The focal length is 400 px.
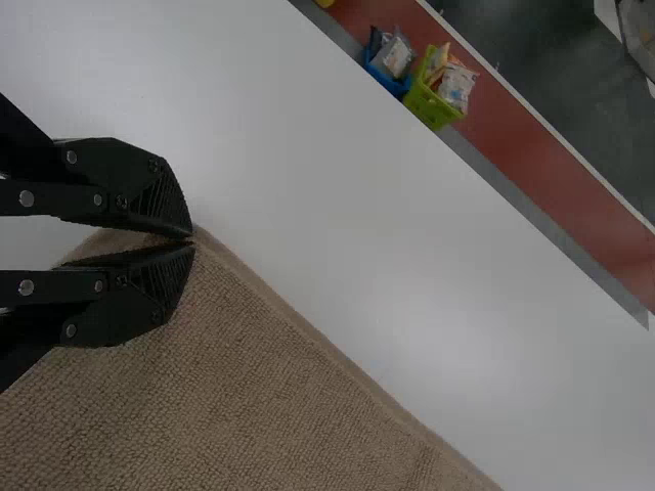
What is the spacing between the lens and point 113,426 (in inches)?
6.34

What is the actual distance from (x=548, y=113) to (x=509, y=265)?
9.750 feet

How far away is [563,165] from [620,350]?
2.57 m

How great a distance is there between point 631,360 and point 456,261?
225 millimetres

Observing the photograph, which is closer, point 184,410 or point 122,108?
point 184,410

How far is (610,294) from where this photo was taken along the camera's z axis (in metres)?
2.16

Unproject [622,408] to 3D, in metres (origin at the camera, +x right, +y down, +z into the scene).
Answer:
(0.253, 0.143, 0.339)

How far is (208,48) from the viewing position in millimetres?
270

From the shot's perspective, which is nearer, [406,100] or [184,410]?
[184,410]

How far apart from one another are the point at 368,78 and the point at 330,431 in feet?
0.92

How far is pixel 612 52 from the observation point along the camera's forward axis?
4.68m

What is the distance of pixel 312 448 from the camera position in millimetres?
196

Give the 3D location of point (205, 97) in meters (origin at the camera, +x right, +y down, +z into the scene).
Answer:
(-0.076, -0.091, 0.252)

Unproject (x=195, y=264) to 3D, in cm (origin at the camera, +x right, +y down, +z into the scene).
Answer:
(-6.7, 1.2, 20.4)

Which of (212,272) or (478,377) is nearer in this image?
(212,272)

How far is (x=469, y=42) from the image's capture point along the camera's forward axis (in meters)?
2.61

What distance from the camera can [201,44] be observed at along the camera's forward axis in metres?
0.27

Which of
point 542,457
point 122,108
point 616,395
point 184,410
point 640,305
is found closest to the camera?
point 184,410

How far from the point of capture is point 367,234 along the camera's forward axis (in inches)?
10.79

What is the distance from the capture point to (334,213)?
26.7 centimetres

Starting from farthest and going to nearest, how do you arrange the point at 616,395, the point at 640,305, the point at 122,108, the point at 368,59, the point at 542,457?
the point at 640,305, the point at 368,59, the point at 616,395, the point at 542,457, the point at 122,108

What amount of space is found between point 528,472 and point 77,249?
297 millimetres

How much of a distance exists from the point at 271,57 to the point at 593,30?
19.158 feet
